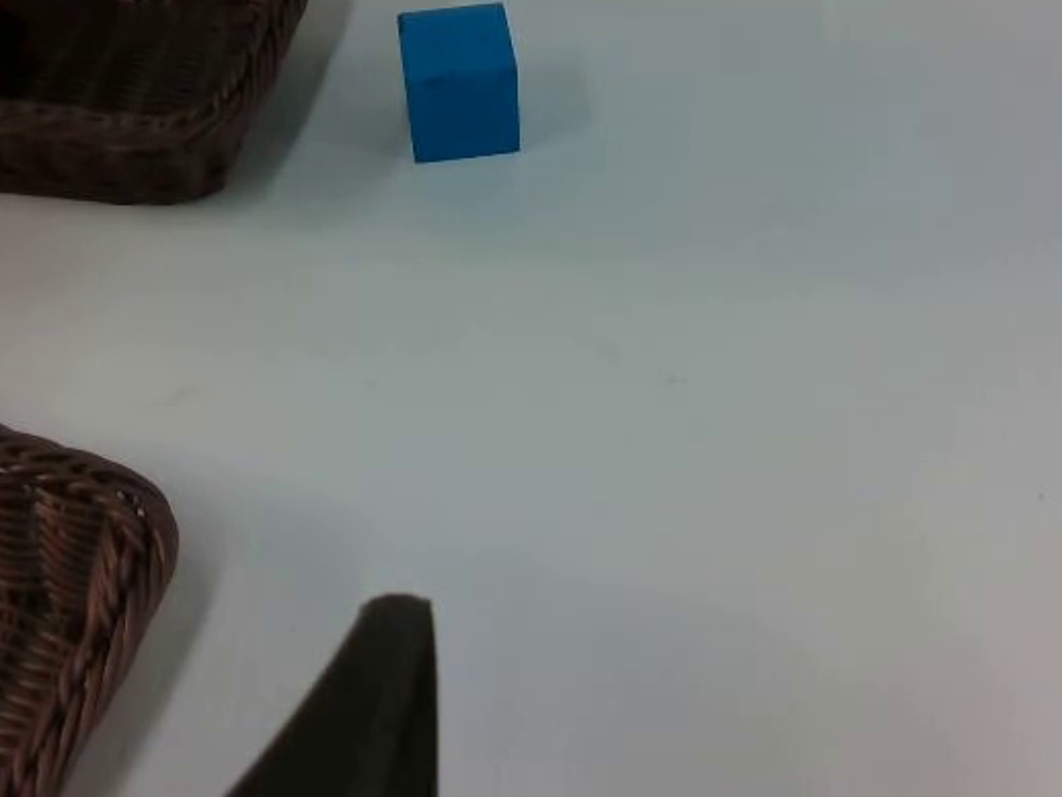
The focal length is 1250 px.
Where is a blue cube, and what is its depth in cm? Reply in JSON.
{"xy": [459, 58], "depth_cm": 55.2}
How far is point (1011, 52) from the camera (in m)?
0.615
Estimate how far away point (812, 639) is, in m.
0.419
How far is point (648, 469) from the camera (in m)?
0.465
